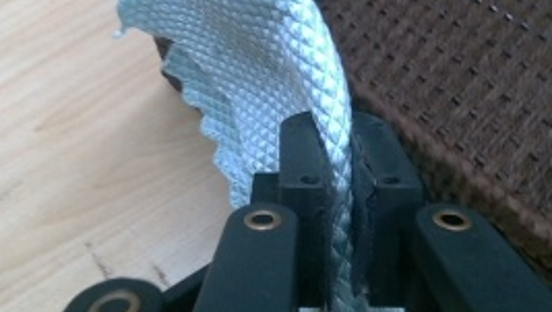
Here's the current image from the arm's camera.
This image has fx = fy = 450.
Query: Which of these is closer to the viewer: the spot at 538,11 or the spot at 23,205?
Result: The spot at 23,205.
Query: More than 10 cm between the camera and the spot at 402,253?
Result: No.
Query: If you measured from the camera, would the spot at 131,222 or the spot at 238,87 be closer?
Result: The spot at 238,87.
Query: How far from the spot at 151,110 is the spot at 19,170? I need it in cm.
Result: 7.8 cm.
Query: For this image, determine the depth of the spot at 151,110. I need it in cm.
Result: 26.5 cm.
Query: I need to know: is the spot at 19,170 over 50 cm from the camera?
Result: No.
Query: How much is the distance from the spot at 538,11 to the spot at 131,222? I need it in cm.
Result: 28.0 cm.
